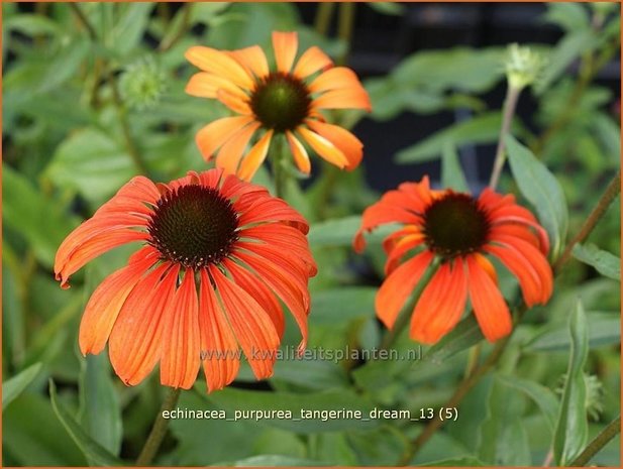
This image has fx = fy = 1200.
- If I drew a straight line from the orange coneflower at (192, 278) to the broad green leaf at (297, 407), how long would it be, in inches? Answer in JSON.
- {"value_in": 4.1}
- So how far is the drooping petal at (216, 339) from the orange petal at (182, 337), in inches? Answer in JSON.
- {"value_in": 0.5}
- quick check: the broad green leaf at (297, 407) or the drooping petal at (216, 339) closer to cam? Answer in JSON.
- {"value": "drooping petal"}
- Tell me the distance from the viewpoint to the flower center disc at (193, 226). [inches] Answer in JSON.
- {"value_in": 16.7}
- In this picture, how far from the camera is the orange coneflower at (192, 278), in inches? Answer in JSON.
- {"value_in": 16.6}
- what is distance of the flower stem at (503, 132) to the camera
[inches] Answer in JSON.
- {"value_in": 21.9}
